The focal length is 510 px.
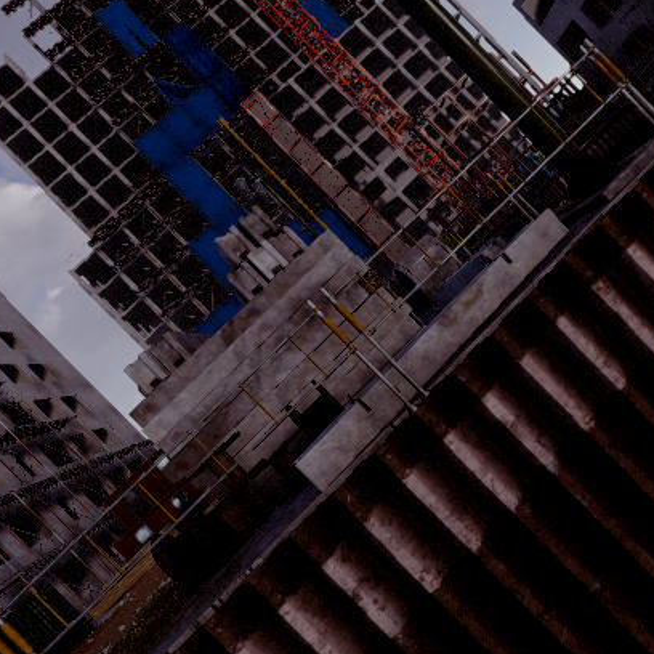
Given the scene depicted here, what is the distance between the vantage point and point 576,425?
14.7ft

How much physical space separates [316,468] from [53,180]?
84530 millimetres

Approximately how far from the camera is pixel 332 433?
16.6 ft

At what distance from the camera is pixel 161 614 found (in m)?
6.31

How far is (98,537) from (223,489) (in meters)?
33.3

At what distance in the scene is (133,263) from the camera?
66624mm

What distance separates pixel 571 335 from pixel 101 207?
79981 millimetres

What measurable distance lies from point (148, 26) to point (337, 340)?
8011cm

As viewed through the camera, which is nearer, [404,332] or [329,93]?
[404,332]

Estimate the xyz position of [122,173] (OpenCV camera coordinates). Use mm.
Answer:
(-26791, -20534, 72682)

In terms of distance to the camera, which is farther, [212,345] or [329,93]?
[329,93]

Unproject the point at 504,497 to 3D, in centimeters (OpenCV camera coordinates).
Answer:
(160, 153, 443)

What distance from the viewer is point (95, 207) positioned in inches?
2930

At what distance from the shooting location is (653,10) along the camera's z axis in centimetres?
2993

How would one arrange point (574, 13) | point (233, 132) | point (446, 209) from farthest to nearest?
point (446, 209) > point (233, 132) > point (574, 13)

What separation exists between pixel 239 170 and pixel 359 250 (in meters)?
18.7

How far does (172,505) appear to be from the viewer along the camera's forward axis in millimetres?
32633

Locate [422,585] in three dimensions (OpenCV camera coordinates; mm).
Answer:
(850, 2260, 4416)

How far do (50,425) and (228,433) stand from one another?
123 ft

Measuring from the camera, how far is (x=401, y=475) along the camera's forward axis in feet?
14.7

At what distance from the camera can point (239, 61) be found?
71.4 m

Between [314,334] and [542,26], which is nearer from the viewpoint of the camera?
[314,334]

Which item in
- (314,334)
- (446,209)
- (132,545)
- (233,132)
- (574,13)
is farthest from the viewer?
(446,209)
